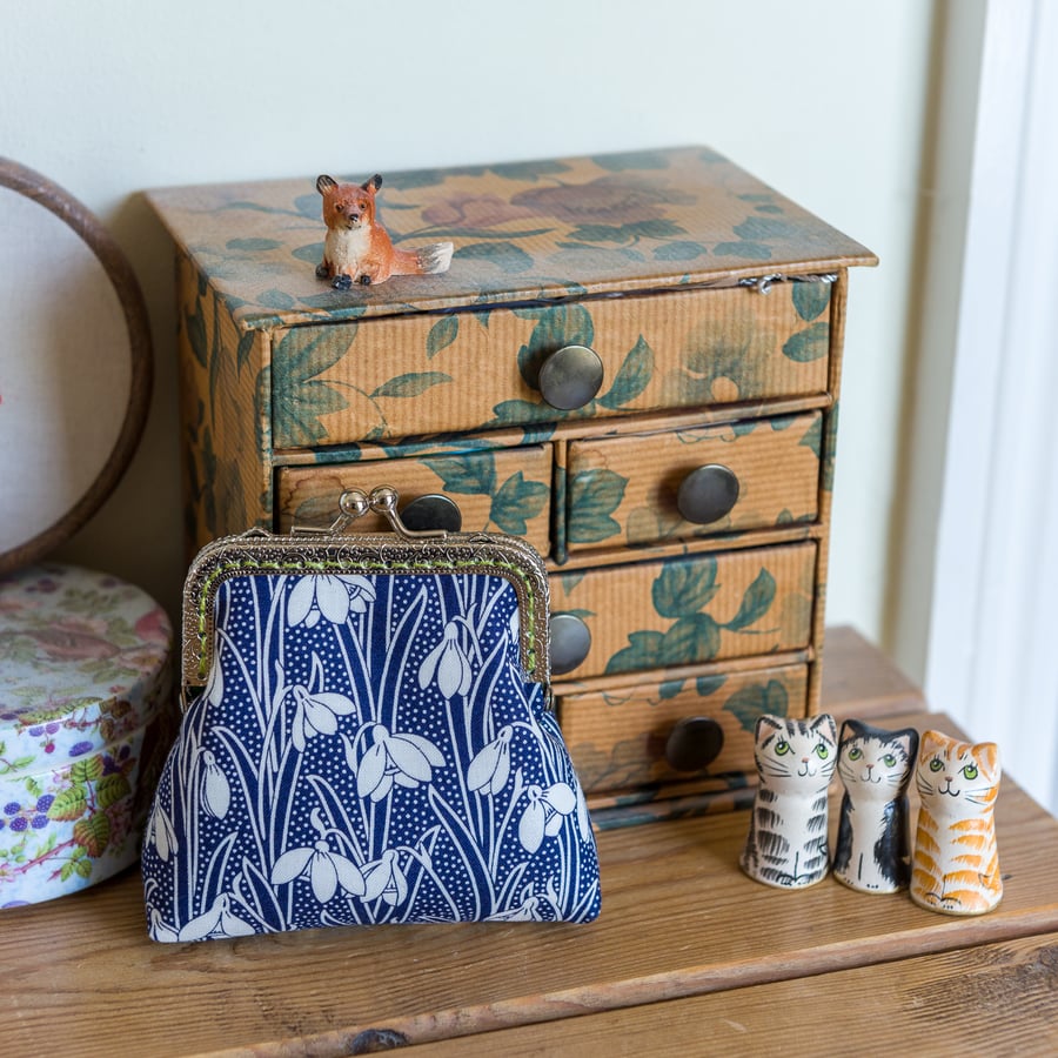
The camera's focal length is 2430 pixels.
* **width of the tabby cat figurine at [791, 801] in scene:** 18 mm
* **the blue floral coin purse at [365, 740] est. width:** 112 mm
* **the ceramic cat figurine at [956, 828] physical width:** 19 mm
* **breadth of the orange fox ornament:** 35 mm
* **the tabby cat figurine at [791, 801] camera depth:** 620 mm
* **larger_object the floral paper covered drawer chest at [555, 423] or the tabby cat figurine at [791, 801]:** The floral paper covered drawer chest
